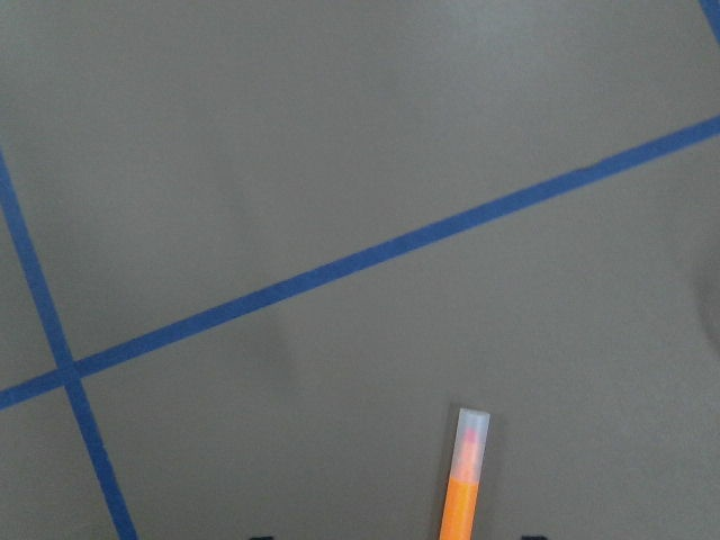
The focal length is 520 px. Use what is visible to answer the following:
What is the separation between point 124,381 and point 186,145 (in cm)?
13.6

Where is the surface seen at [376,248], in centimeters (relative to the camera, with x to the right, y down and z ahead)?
(0.9, -1.3, 28.6)

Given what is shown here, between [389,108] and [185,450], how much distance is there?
0.220m

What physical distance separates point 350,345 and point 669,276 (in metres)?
0.175

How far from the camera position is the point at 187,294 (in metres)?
0.290

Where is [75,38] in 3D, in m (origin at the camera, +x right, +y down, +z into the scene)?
(-0.162, -0.133, 0.297)

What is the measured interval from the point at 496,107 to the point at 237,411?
0.718ft

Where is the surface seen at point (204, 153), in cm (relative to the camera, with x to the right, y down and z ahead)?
(-8.7, -6.6, 29.2)

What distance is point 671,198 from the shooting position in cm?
27.9

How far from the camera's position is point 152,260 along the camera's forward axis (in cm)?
29.2

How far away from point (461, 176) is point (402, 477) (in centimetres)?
16.7

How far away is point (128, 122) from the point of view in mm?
294

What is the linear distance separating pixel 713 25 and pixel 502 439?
0.252 meters

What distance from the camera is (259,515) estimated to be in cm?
28.6

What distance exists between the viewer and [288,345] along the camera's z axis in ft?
0.942

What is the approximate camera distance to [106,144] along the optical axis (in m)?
0.295

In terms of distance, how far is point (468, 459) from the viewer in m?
0.269

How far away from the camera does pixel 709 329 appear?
27.7 cm
